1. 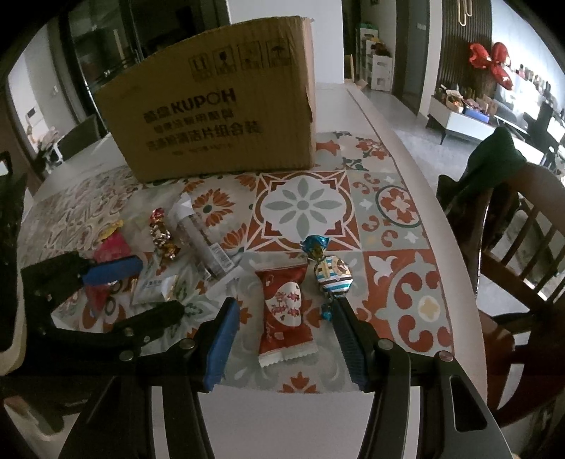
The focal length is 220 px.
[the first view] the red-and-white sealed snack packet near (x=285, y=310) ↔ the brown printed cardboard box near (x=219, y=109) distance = 16.9 cm.
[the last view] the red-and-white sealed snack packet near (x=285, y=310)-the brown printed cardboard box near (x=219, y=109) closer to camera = The red-and-white sealed snack packet.
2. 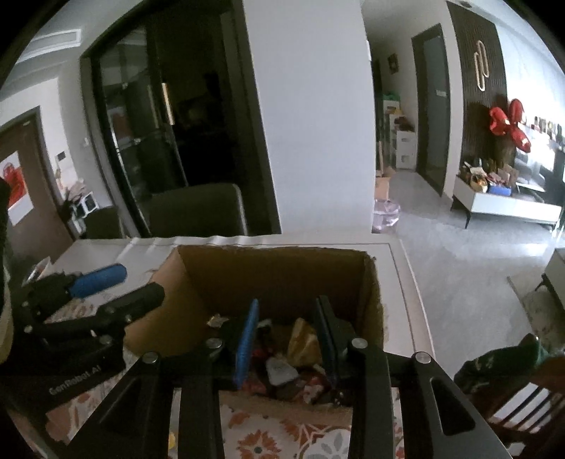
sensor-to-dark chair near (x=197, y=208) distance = 59.4 cm.
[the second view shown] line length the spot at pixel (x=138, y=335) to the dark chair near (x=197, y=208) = 47.3 cm.
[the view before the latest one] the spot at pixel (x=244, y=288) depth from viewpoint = 15.0 cm.
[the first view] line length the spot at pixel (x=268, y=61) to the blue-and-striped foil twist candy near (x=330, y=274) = 16.0 cm.
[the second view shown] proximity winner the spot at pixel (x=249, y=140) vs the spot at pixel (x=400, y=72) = The spot at pixel (x=249, y=140).
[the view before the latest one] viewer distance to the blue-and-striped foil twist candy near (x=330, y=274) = 13.2 cm.
